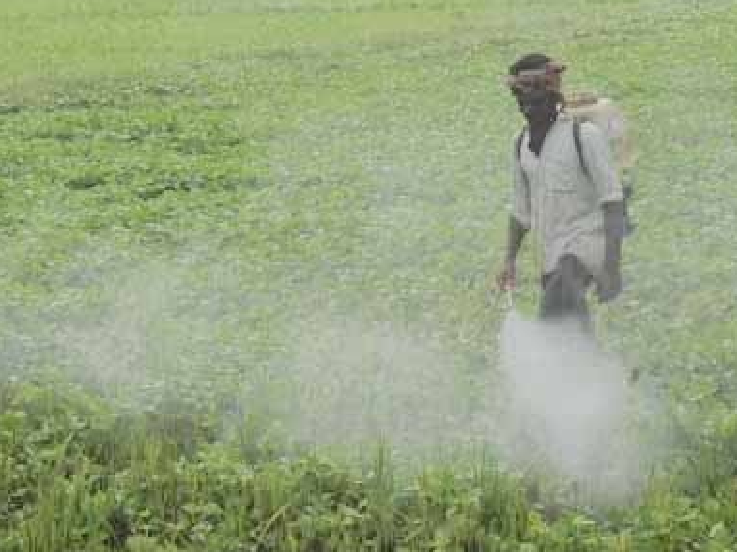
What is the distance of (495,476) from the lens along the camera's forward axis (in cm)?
601

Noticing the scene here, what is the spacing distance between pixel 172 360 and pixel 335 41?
20149 millimetres

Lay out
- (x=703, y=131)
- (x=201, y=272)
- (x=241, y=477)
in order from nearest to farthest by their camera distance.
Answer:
(x=241, y=477)
(x=201, y=272)
(x=703, y=131)

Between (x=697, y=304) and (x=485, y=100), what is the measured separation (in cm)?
1011

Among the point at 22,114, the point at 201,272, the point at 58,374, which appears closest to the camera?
the point at 58,374

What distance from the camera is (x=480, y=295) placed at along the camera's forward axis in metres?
9.87

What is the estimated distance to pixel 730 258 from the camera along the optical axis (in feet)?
33.5

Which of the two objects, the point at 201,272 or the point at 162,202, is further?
the point at 162,202

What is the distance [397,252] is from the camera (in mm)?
11042

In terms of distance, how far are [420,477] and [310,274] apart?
457 centimetres

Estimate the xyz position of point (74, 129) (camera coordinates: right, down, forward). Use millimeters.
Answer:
(-4206, -2093, 17910)

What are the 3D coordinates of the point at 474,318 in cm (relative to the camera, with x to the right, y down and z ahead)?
(77, 31, 929)

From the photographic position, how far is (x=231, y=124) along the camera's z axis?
18.1 m

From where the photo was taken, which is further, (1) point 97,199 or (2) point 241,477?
(1) point 97,199

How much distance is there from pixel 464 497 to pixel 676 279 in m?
4.60

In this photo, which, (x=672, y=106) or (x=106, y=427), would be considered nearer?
(x=106, y=427)

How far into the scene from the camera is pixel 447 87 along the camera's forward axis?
67.7 feet

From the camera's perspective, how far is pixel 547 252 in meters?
6.69

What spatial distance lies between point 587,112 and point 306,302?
3.49 m

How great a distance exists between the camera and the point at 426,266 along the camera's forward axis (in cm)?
1068

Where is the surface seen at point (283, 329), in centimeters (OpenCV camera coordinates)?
(-59, 38, 883)

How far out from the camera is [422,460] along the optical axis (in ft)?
21.1

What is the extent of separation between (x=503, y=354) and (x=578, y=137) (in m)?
1.35
